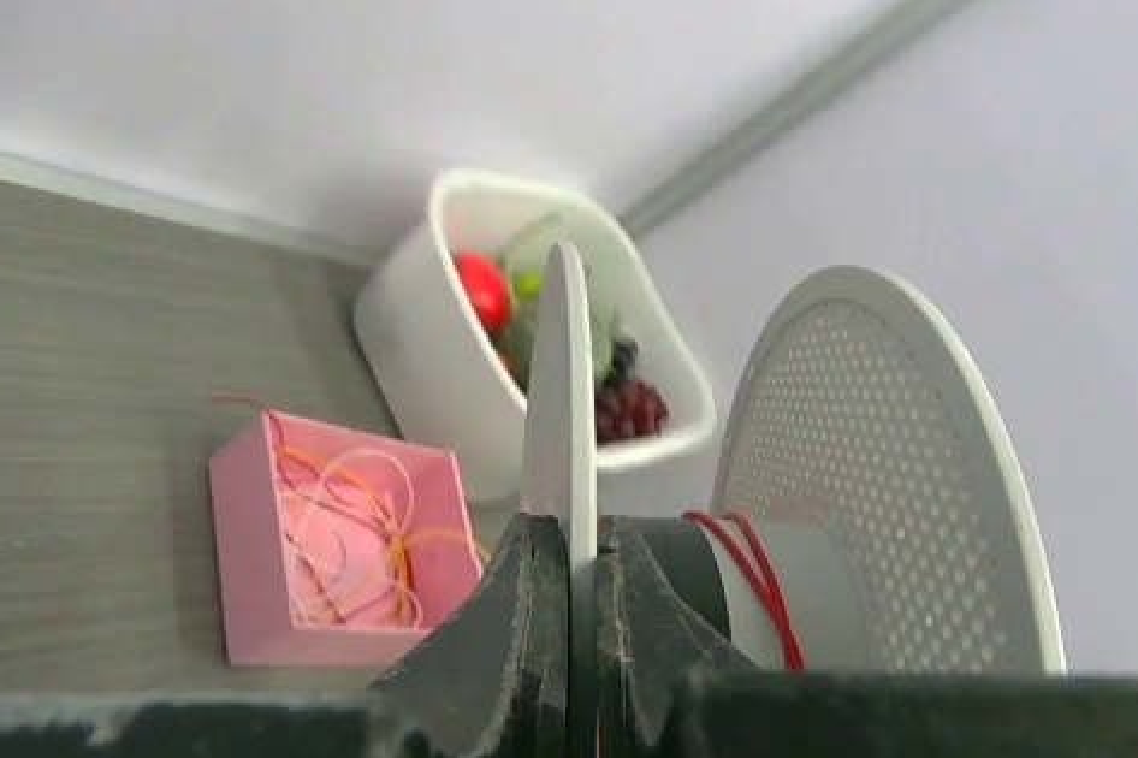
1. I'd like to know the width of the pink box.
Around 7.1 inches across.
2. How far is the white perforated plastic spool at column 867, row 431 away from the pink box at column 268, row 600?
roughly 18.6 inches
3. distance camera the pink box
22.5 inches from the camera.
